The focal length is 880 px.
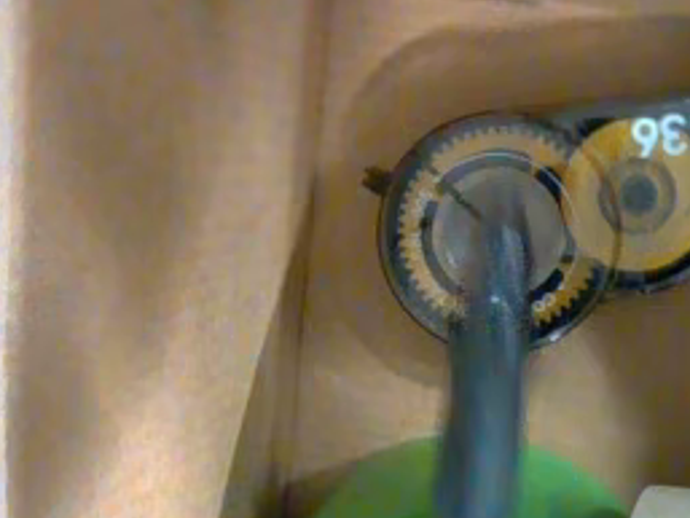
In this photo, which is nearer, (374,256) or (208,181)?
(208,181)

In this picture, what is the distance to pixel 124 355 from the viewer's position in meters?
0.130

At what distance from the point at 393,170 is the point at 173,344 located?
0.220ft

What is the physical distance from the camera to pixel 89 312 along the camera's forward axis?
12.0cm

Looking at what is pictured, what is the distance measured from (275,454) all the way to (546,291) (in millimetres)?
68

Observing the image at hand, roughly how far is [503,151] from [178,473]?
8.6 cm

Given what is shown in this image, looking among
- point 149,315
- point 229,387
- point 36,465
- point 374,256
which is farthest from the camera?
point 374,256

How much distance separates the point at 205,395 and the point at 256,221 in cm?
3.3

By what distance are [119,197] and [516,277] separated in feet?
0.272

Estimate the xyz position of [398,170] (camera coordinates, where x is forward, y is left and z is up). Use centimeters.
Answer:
(18.3, -1.2, 1.8)

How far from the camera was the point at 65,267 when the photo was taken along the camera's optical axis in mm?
114

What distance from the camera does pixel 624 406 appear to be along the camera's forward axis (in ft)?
0.584

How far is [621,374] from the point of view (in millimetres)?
178

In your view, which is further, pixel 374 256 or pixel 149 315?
pixel 374 256

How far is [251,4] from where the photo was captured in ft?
0.497

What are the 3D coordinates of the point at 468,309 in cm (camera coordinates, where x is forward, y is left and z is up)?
(17.7, -2.6, -1.1)

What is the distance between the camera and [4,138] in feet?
0.343

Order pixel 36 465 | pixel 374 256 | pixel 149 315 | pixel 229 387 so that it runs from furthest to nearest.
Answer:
pixel 374 256
pixel 229 387
pixel 149 315
pixel 36 465

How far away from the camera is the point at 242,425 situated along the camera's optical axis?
0.566 ft

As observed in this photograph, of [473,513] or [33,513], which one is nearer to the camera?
[33,513]

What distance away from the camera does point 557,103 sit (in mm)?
177

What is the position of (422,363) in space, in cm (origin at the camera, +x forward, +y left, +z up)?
(19.0, -1.7, -2.3)
